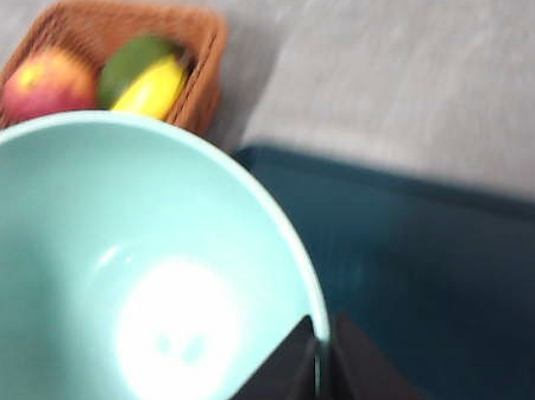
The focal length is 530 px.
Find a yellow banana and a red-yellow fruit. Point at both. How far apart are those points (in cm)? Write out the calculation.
Yellow banana: pixel (155, 89), depth ≈ 38.5 cm
Red-yellow fruit: pixel (52, 81), depth ≈ 41.1 cm
Offset across the image ≈ 8.6 cm
Depth offset = 41.1 - 38.5 = 2.6 cm
Straight-line distance = sqrt(offset across the image^2 + depth offset^2) = sqrt(8.6^2 + 2.6^2) = 9.0 cm
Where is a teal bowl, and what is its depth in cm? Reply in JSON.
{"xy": [120, 273], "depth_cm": 16.6}
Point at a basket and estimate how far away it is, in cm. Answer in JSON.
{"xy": [92, 27], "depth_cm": 46.5}
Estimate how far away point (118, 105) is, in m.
0.393
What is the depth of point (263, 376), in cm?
9.2
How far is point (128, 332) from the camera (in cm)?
16.5
